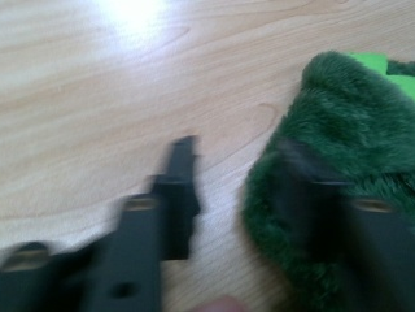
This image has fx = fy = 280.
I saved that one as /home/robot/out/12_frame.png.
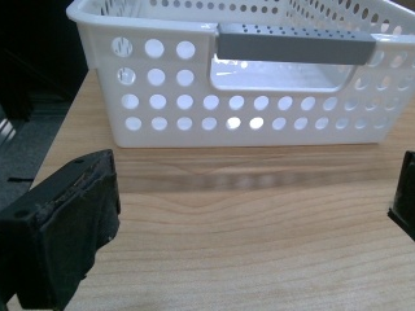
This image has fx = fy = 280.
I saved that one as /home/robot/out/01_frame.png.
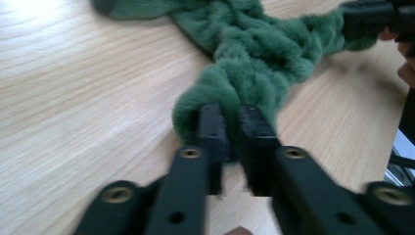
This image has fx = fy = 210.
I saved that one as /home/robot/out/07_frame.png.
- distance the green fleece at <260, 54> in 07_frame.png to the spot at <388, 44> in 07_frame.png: 33 centimeters
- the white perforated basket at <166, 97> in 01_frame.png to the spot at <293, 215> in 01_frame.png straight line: 10 centimeters
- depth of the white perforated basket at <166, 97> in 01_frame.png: 16 centimeters
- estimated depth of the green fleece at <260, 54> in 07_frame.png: 16 centimeters
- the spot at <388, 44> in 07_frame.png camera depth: 35 centimeters
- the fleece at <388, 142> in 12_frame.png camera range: 9 centimeters
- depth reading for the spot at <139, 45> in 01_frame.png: 13 centimeters
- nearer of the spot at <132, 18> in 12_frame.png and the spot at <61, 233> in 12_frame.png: the spot at <61, 233> in 12_frame.png
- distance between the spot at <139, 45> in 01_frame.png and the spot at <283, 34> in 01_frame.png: 7 centimeters
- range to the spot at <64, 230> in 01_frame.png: 7 centimeters
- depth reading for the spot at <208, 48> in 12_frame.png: 15 centimeters
